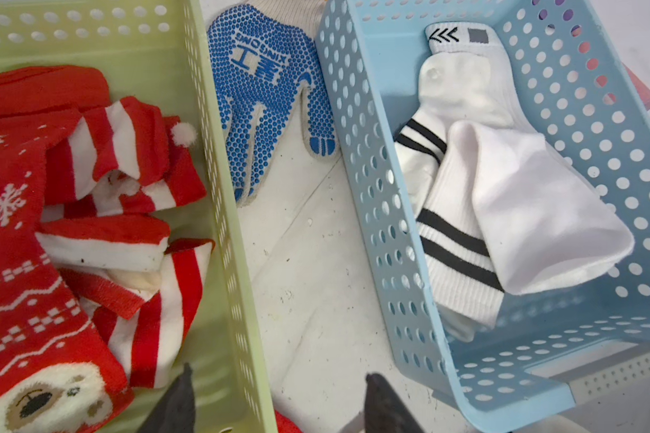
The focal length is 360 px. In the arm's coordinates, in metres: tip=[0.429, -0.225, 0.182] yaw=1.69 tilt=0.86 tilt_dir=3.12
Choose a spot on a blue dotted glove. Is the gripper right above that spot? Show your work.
Blue dotted glove: pixel (267, 68)
Where the gripper would land: (258, 371)
Offset right in the image: about 0.008 m
Offset up in the image: about 0.217 m
Image right, in the arm's axes = (cos(yaw), sin(yaw)) = (cos(1.69), sin(1.69)) = (-0.119, 0.993)
Image up, in the arm's axes = (-sin(yaw), cos(yaw)) = (-0.993, -0.119)
Move = offset right * image right + offset up * image up = 0.008 * (-0.119, 0.993) + 0.217 * (-0.993, -0.119) = (-0.216, -0.018) m
Target = tip + move = (0.429, -0.225) + (-0.216, -0.018) = (0.213, -0.243) m
Length of the move = sqrt((-0.216)^2 + (-0.018)^2) = 0.217 m
Lined up (within 0.02 m)? 0.217 >= 0.02, so no
